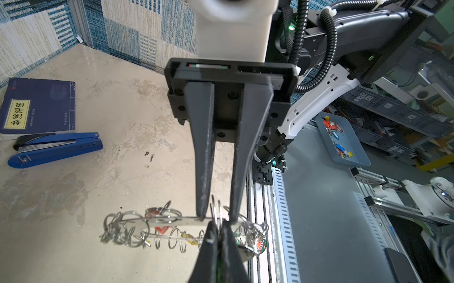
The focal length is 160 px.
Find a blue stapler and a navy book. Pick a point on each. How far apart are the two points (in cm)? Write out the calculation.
Blue stapler: pixel (41, 148), depth: about 34.5 cm
Navy book: pixel (38, 106), depth: about 41.0 cm
Gap in the image plane: about 12.6 cm
Depth gap = 41.0 - 34.5 = 6.5 cm
Distance = sqrt(gap in the image plane^2 + depth gap^2) = sqrt(12.6^2 + 6.5^2) = 14.2 cm
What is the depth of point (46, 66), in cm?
50.5
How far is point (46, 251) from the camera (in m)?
0.281
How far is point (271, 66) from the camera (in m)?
0.121
